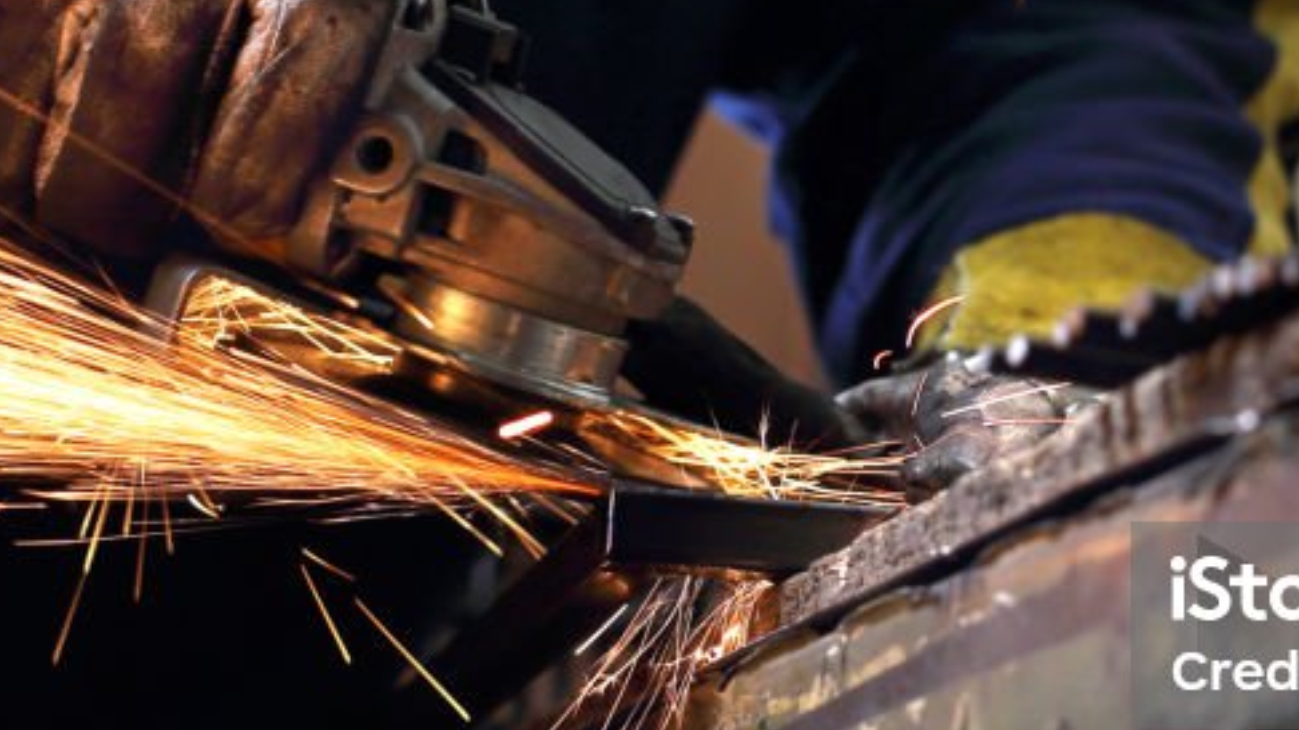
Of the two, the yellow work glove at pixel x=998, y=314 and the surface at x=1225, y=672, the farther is the yellow work glove at pixel x=998, y=314.
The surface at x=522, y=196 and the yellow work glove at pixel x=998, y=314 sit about 28.3 centimeters from each other.
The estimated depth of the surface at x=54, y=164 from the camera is 88.9 centimeters.
